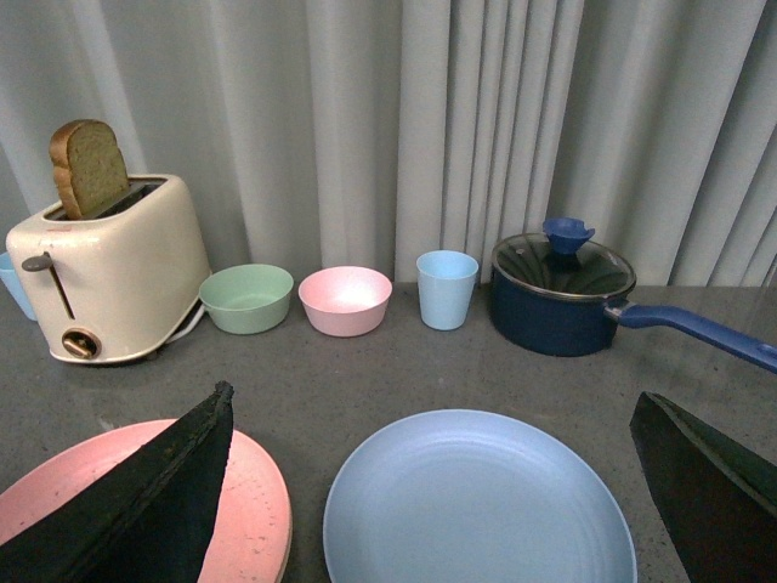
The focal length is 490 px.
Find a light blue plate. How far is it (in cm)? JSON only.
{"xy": [452, 497], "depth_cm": 39.8}
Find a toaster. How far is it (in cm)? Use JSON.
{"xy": [112, 278], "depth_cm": 48.4}
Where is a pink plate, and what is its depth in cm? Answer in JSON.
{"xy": [251, 533], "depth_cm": 35.9}
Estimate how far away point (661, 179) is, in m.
0.647
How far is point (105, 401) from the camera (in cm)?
49.4
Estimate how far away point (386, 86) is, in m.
0.591
